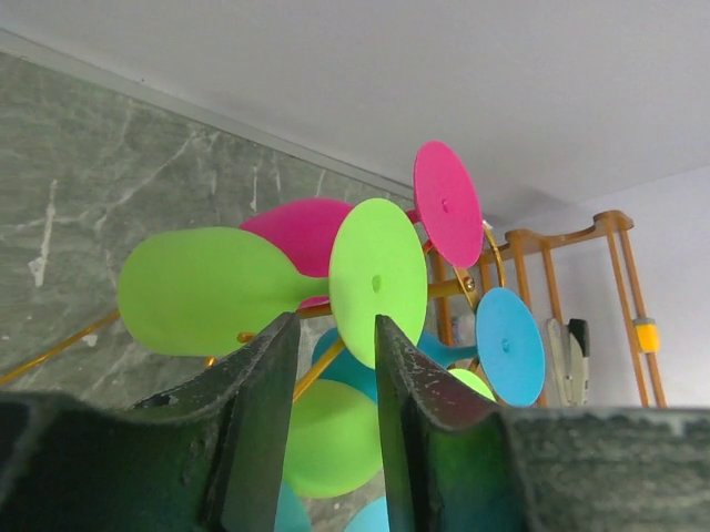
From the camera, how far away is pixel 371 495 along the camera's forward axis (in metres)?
0.600

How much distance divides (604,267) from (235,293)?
0.841 meters

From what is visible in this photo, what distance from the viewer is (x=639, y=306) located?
0.699 m

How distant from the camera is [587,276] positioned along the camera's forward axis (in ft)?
2.867

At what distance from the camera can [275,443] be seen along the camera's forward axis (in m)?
0.112

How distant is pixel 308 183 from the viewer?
0.650 meters

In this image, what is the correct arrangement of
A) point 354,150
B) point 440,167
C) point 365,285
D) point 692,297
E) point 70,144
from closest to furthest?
point 365,285
point 440,167
point 70,144
point 354,150
point 692,297

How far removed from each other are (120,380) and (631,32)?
0.641m

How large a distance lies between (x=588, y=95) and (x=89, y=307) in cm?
64.3

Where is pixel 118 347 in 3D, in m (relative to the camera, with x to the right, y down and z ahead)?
(-0.230, 0.077, 0.421)

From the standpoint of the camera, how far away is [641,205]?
820 mm

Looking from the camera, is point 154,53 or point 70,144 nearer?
point 70,144

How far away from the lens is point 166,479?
5.3 cm

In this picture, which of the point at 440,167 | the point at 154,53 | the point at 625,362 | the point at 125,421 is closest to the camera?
the point at 125,421

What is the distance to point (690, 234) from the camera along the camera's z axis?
76.2cm

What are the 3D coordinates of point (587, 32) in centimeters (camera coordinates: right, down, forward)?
(25.1, -25.4, 46.2)

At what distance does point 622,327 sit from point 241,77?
0.789 meters

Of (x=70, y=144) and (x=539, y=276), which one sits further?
(x=539, y=276)

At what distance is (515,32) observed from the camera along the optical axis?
0.460 meters

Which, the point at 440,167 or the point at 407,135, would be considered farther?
the point at 407,135

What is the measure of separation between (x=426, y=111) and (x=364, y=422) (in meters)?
0.459

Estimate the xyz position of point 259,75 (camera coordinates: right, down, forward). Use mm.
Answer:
(-112, -228, 509)

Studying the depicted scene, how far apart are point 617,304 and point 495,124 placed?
455mm
